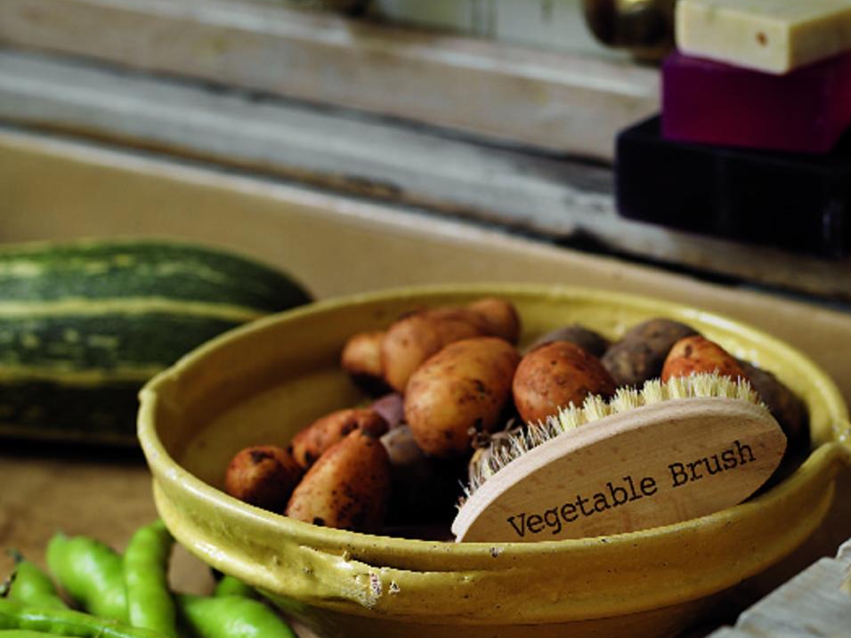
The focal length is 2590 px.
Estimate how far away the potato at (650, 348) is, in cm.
115.6
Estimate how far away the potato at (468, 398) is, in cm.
112.6
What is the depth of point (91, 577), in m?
1.213
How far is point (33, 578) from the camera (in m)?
1.198
